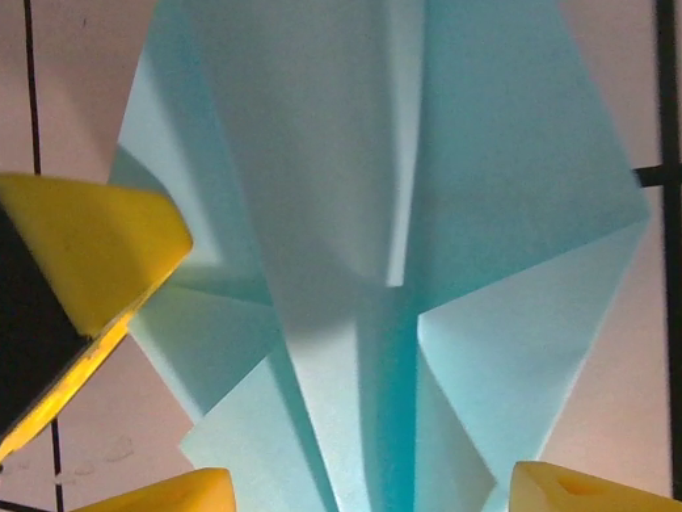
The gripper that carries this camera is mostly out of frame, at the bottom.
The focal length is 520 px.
> Give me the fingertip distance to the paper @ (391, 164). Measure in inches.
Around 2.9 inches.
